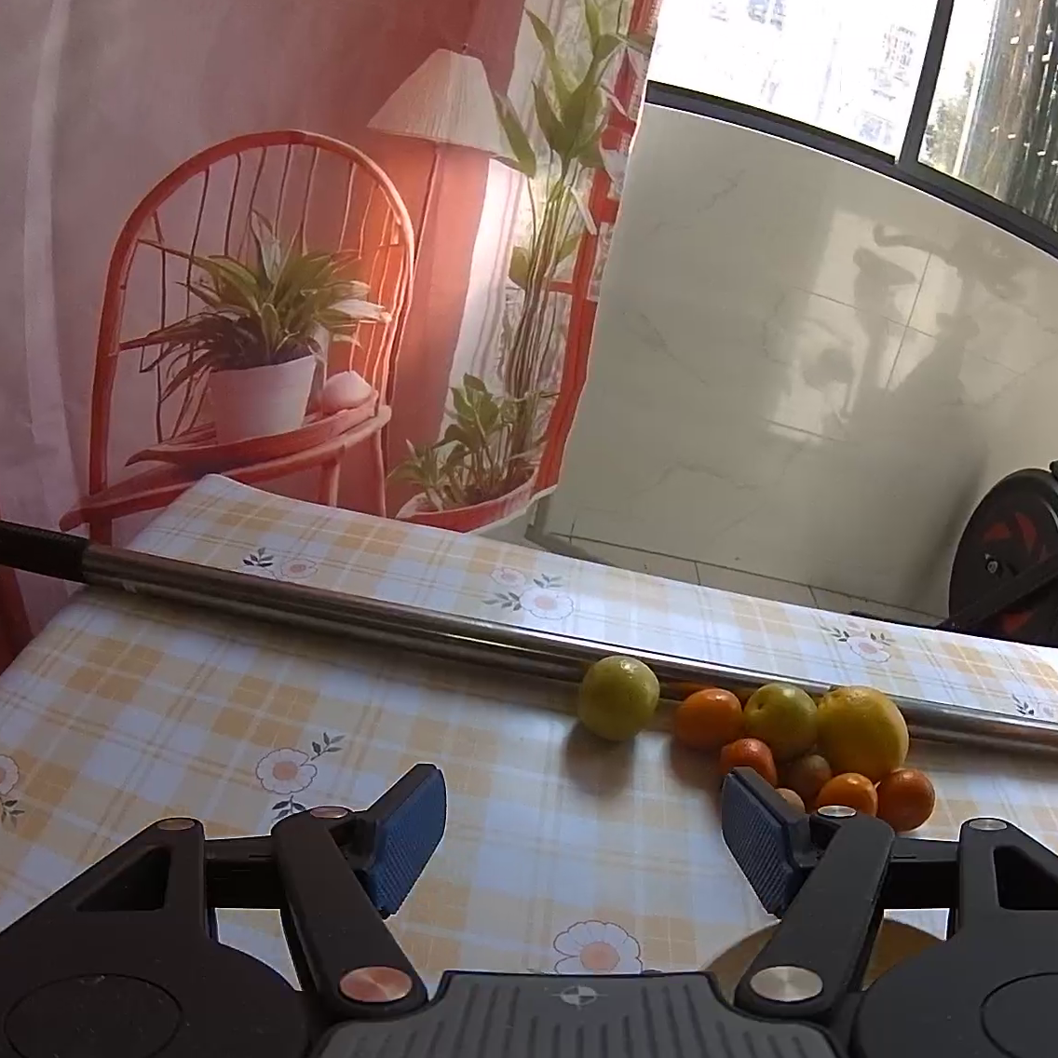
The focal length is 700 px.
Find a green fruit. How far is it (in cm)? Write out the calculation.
Position in the image: (621, 689)
Opposite edges: (600, 736), (635, 659)
Apparent size = sqrt((635 - 600)^2 + (736 - 659)^2) = 85 px
Actual size ≈ 4.7 cm
Distance from the camera = focal length * actual size / apparent size = 700 * 4.7 / 85 = 38.7 cm
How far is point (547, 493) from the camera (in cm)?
135.9
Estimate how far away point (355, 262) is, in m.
0.68
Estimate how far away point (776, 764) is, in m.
0.39
